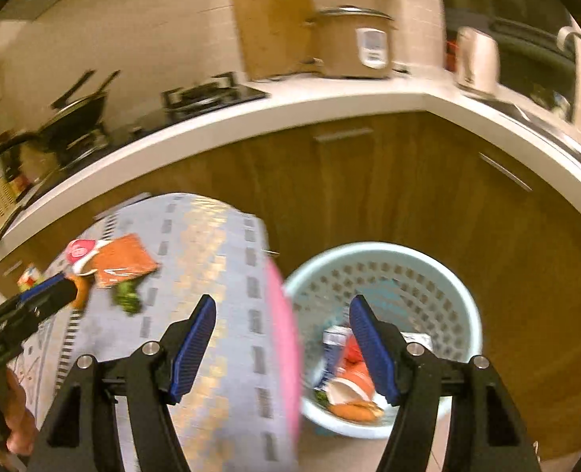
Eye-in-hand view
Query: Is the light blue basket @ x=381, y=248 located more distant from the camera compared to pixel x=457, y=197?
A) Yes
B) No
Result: B)
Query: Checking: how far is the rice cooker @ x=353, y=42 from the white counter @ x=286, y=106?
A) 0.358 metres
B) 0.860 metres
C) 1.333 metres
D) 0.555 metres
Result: A)
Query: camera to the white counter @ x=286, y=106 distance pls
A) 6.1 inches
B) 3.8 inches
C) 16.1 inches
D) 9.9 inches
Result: C)
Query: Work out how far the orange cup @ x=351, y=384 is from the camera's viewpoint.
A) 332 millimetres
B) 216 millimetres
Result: A)
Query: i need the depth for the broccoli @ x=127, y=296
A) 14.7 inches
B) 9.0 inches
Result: B)
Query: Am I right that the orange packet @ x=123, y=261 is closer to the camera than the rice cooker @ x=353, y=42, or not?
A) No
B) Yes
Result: B)
